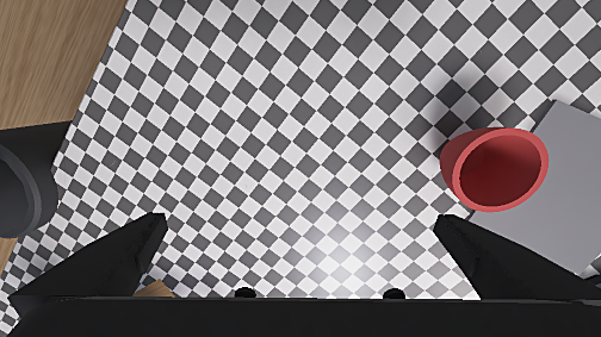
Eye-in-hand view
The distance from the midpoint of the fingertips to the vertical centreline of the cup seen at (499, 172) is 11 centimetres.
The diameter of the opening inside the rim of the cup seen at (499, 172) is 4 centimetres.
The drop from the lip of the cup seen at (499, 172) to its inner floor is 4 centimetres.
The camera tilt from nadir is 15 deg.
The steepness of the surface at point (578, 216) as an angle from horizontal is 0 deg.
